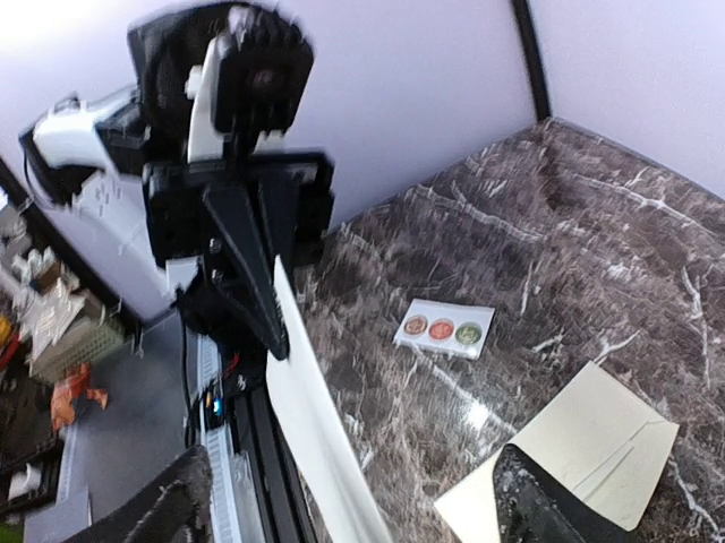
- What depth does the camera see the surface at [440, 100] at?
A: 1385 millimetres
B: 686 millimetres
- B
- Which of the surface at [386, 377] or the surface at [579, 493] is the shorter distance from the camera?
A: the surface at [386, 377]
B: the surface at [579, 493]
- B
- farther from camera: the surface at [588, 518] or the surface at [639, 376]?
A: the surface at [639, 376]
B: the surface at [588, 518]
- A
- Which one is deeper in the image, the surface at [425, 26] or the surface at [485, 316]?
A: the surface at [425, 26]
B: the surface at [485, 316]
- A
